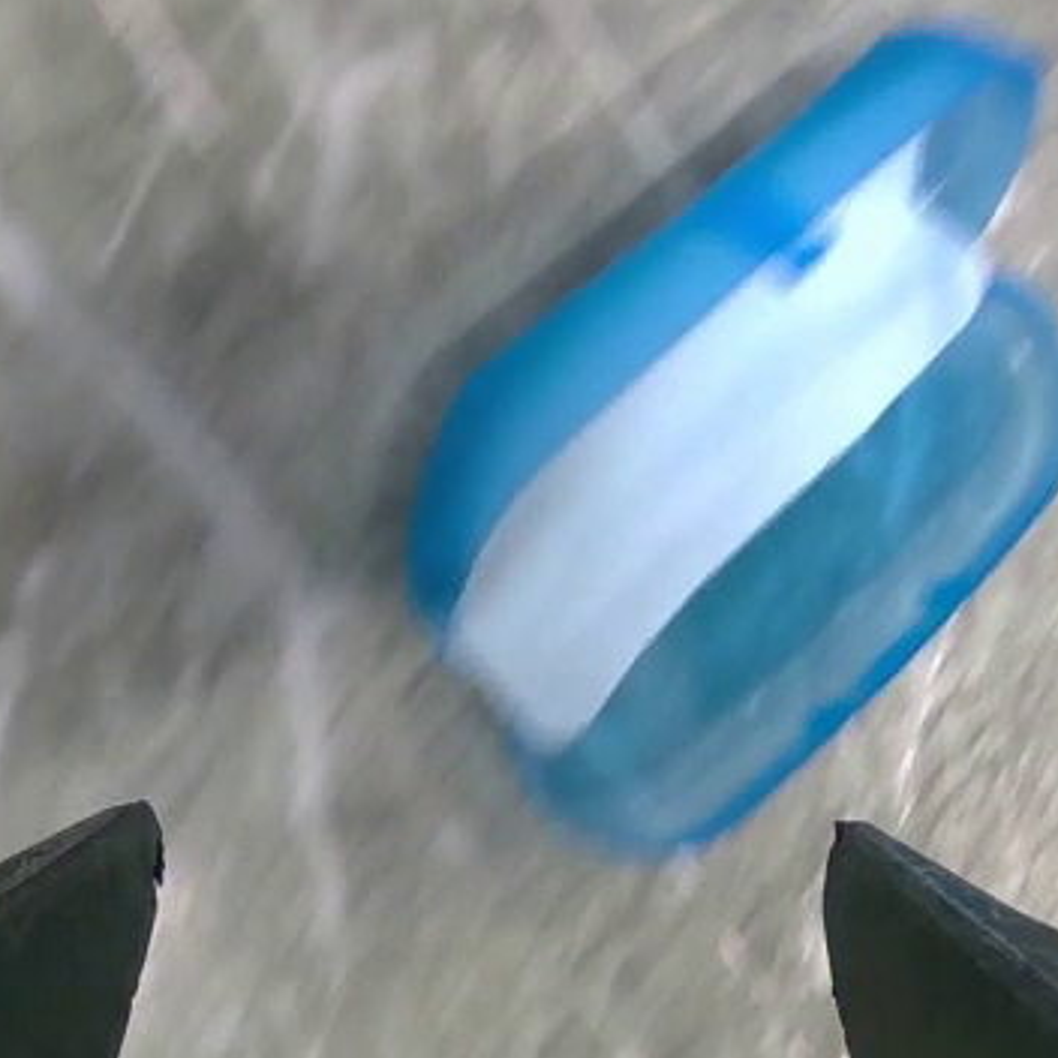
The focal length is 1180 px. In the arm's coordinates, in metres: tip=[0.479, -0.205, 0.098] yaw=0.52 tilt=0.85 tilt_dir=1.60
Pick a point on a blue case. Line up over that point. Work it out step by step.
Blue case: at (734, 479)
Spot straight below the gripper: (304, 737)
Error right in the image ≈ 0.084 m
Error up in the image ≈ 0.048 m
Image right, in the arm's axes = (cos(yaw), sin(yaw)) = (cos(0.52), sin(0.52)) = (0.868, 0.497)
Image up, in the arm's axes = (-sin(yaw), cos(yaw)) = (-0.497, 0.868)
Move = error right × image right + error up × image up = 0.084 × (0.868, 0.497) + 0.048 × (-0.497, 0.868) = (0.049, 0.083) m
Target = tip + move = (0.479, -0.205) + (0.049, 0.083) = (0.528, -0.122) m
Length of the move = √(0.049² + 0.083²) = 0.096 m
Already lined up (within 0.02 m)? 0.096 ≥ 0.02, so no
